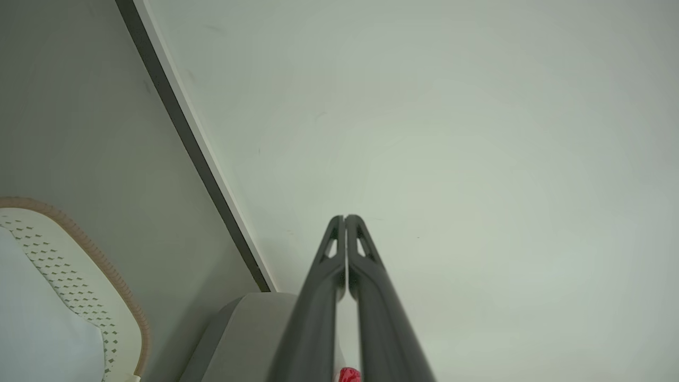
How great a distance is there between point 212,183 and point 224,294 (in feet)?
1.140

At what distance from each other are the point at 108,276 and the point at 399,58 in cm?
61.8

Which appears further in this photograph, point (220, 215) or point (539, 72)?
point (220, 215)

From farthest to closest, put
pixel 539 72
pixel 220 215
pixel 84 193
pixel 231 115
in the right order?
pixel 220 215
pixel 231 115
pixel 539 72
pixel 84 193

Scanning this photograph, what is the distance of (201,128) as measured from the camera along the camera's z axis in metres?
0.656

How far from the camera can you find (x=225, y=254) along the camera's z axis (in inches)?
32.55

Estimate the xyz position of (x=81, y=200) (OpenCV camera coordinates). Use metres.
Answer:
(-0.447, 0.000, 0.432)

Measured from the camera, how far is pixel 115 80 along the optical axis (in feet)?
1.672

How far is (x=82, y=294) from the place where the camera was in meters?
0.346

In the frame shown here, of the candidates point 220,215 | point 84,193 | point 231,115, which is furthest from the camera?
point 220,215

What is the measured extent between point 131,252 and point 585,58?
989 millimetres

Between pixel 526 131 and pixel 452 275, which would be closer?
pixel 526 131

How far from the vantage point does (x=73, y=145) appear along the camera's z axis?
1.398 feet

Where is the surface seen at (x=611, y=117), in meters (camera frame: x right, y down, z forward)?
(0.598, -0.182, 0.539)

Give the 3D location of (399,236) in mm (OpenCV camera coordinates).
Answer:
(185, 110, 796)

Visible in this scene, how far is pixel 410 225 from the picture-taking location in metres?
0.768

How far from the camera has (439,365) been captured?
118.9cm

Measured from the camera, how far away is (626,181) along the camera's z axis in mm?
615

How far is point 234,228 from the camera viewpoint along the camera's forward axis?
83.9 cm

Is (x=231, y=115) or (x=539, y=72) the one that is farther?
(x=231, y=115)

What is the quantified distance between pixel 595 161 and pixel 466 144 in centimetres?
31.8

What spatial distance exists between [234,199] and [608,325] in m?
1.456

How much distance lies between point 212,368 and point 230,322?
108 mm
